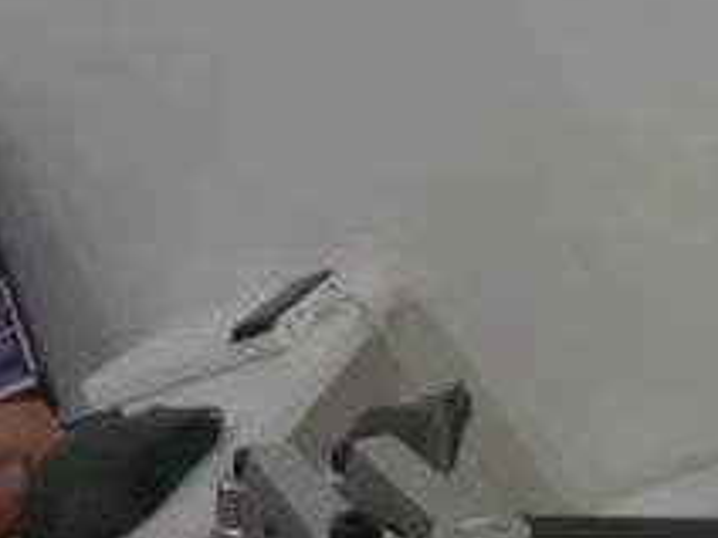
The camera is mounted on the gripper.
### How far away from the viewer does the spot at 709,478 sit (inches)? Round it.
29 inches

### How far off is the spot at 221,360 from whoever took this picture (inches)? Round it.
29 inches

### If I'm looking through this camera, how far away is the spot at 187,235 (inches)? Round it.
32 inches

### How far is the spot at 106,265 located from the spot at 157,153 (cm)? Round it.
9 centimetres

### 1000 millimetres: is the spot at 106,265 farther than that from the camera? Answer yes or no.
No

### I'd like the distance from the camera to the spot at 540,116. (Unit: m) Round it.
0.71 metres

